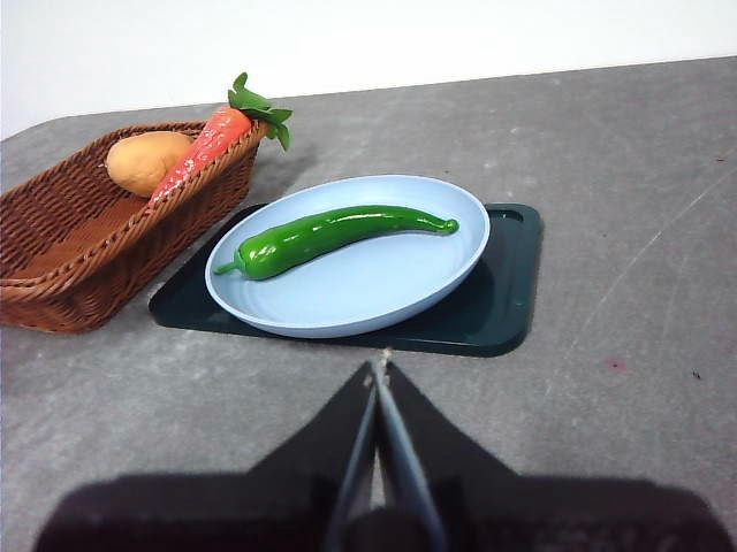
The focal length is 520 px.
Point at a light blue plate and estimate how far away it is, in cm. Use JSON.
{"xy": [369, 293], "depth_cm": 34.3}
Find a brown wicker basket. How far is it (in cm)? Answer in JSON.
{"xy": [69, 263], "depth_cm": 32.2}
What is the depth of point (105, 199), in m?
0.520
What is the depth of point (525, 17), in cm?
62.5
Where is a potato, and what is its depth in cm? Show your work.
Pixel: (145, 162)
Opposite edges: (118, 186), (164, 131)
Apparent size = √((164 - 118)² + (186 - 131)²) = 72 px
True size ≈ 6.8 cm
Depth = focal length × true size / apparent size = 520 × 6.8 / 72 = 49.1 cm
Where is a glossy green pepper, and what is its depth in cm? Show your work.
Pixel: (332, 235)
Opposite edges: (231, 261), (426, 212)
Apparent size = √((426 - 231)² + (261 - 212)²) = 201 px
True size ≈ 14.5 cm
Depth = focal length × true size / apparent size = 520 × 14.5 / 201 = 37.5 cm
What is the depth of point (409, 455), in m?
0.085
